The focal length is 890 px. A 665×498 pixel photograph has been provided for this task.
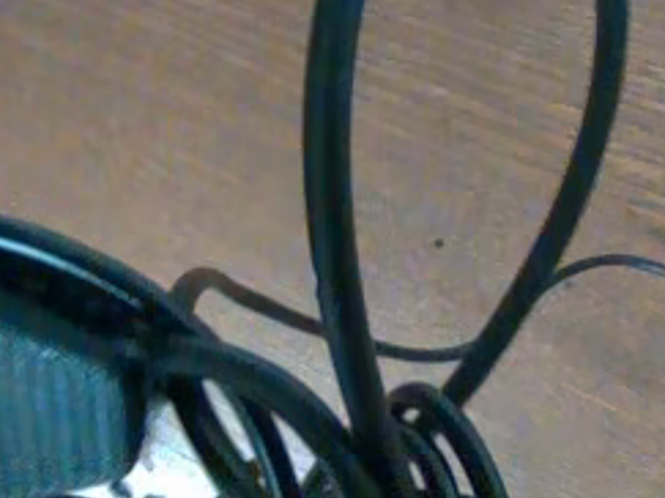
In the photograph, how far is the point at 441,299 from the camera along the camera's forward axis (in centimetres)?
33.9

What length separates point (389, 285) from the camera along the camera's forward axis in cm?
35.4

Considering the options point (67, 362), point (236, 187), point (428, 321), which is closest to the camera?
point (67, 362)

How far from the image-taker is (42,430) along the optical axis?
87 mm

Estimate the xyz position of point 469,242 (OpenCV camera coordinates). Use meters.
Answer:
(0.053, -0.002, 0.337)

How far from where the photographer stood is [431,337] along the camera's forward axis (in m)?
0.340

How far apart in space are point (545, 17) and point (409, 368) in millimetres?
142

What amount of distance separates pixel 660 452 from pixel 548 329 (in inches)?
2.30

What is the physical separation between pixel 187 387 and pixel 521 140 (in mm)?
258

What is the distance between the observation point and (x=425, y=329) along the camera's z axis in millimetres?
341

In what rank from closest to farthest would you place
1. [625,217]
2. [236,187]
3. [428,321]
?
[625,217] < [428,321] < [236,187]

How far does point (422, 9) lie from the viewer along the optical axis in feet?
1.201

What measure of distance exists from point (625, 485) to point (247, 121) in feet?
0.746

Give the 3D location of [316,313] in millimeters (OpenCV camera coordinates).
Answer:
(-6, 27, 372)

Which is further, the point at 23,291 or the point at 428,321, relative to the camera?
the point at 428,321

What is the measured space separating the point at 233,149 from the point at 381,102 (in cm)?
7.8

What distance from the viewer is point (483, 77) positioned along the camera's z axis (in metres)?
0.345

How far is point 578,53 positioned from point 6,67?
1.079 ft

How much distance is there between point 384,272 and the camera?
14.02 inches

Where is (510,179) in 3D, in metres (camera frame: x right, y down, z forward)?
(0.067, -0.026, 0.332)

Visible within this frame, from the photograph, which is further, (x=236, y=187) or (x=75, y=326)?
(x=236, y=187)

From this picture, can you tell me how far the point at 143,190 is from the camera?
0.440 m

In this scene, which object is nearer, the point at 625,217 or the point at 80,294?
the point at 80,294
